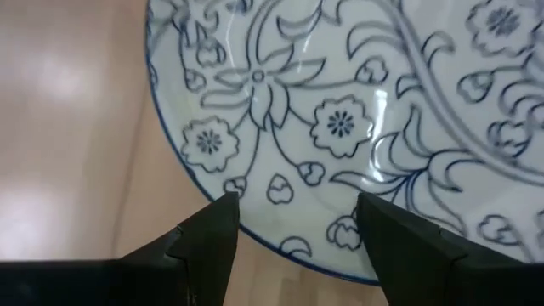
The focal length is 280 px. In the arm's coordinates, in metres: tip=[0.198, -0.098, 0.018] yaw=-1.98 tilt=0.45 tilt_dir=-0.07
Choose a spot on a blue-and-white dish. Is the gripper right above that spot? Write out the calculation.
Blue-and-white dish: pixel (357, 127)
Where the gripper would land: (300, 203)
Error right in the image ≈ 0.024 m
Error up in the image ≈ 0.031 m
Image right, in the arm's axes = (cos(yaw), sin(yaw)) = (cos(-1.98), sin(-1.98)) = (-0.398, -0.917)
Image up, in the arm's axes = (-sin(yaw), cos(yaw)) = (0.917, -0.398)
Move = error right · image right + error up · image up = 0.024 · (-0.398, -0.917) + 0.031 · (0.917, -0.398) = (0.019, -0.034) m
Goal = tip + move = (0.198, -0.098) + (0.019, -0.034) = (0.217, -0.132) m
Length of the move = √(0.019² + (-0.034)²) = 0.039 m
Lined up (within 0.02 m)? 0.039 ≥ 0.02, so no
